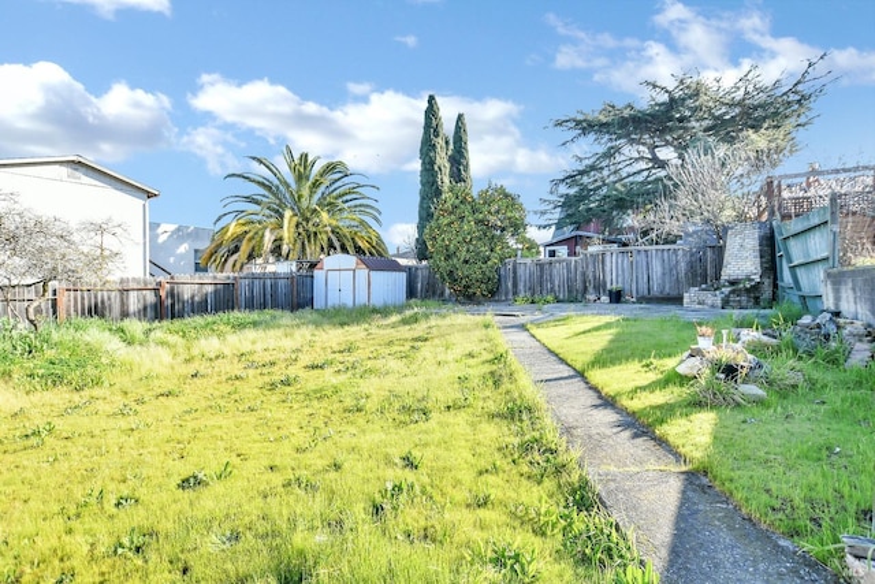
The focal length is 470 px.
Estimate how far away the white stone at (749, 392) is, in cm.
418.8
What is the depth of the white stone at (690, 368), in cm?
474.6
